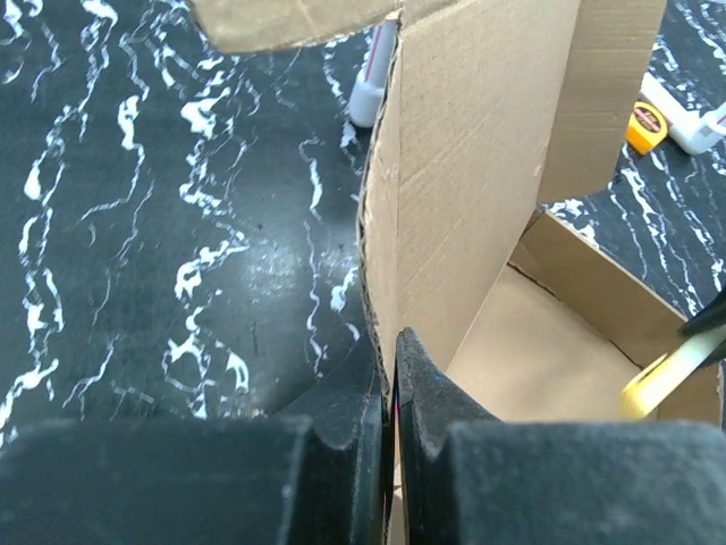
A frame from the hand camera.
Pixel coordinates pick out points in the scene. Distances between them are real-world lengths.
The distance from the spot at pixel (10, 227) to the spot at pixel (673, 143) is 66.8cm.
As far as I can tell, the spot at pixel (166, 273) is 34.9cm from the camera.
The direct distance between the spot at pixel (324, 288) and the spot at pixel (534, 240) works out to 17.2cm.
Comparing the spot at pixel (673, 143) with the spot at pixel (534, 240), the object at greater depth is the spot at pixel (673, 143).
The nearer to the camera, of the spot at pixel (22, 225) and the spot at pixel (606, 207), is the spot at pixel (22, 225).
The picture puts the spot at pixel (324, 288) at a depth of 37.3cm.
